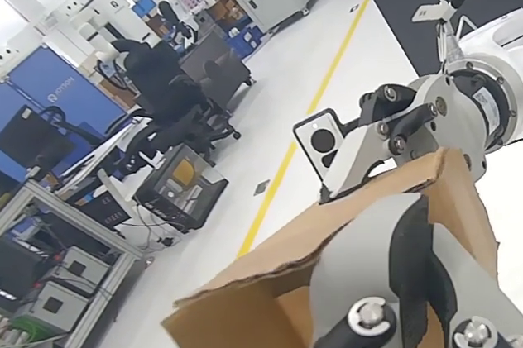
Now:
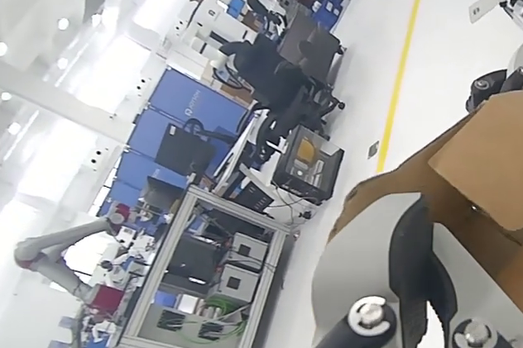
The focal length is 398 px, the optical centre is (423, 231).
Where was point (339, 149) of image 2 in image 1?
[223, 178]
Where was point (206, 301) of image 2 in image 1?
[11, 321]
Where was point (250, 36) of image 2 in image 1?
[151, 40]
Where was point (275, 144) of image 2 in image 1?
[149, 157]
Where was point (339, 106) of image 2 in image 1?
[234, 135]
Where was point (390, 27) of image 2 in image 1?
[305, 75]
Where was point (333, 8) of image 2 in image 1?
[251, 40]
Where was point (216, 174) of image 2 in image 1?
[66, 174]
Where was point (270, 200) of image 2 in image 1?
[125, 217]
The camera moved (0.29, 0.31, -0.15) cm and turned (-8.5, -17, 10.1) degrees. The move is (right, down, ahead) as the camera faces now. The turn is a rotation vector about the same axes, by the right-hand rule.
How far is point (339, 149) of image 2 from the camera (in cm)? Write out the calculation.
Match in image 1: (223, 178)
Lens distortion: small
Corrected for the turn = (223, 178) rotated by (8.5, 17, -10.1) degrees = (341, 148)
Disparity in x = 341 - 339 = 2 px, too small to triangulate
Estimated depth ~ 325.6 cm
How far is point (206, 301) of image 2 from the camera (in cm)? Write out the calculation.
Match in image 1: (11, 321)
Lens distortion: too large to triangulate
Estimated depth ~ 294.5 cm
